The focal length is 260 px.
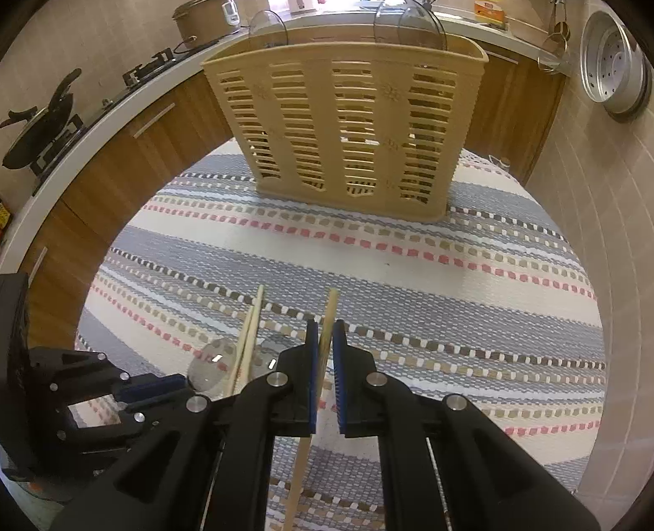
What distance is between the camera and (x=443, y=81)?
101 millimetres

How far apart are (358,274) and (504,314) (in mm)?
122

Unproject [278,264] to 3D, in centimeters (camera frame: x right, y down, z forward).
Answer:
(-3.9, -0.1, 20.9)

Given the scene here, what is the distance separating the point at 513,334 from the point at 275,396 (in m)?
0.18

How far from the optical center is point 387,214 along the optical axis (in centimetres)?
21.4

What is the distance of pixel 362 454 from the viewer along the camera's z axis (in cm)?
13.5

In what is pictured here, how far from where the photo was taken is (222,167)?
10.99 inches

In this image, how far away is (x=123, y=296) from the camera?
218 mm

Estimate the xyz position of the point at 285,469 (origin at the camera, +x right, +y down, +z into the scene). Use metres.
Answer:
(-0.029, 0.139, 0.134)

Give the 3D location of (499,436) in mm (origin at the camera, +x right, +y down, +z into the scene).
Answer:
(48, 47, 47)

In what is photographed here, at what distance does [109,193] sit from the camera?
0.44m

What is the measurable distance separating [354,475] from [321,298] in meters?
0.13

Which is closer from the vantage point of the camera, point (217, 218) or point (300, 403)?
point (300, 403)

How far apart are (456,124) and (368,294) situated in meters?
0.13

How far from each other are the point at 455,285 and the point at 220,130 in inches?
31.47

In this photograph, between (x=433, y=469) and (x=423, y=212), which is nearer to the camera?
(x=433, y=469)

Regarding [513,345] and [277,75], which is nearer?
[277,75]

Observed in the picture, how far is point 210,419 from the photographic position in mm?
59

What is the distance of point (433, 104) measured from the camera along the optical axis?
0.12 meters

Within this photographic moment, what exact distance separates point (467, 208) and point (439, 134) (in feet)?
0.33

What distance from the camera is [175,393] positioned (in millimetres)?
141

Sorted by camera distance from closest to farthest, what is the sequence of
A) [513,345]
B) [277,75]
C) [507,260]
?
[277,75] < [513,345] < [507,260]

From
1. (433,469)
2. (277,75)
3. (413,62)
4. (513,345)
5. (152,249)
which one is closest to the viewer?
(433,469)
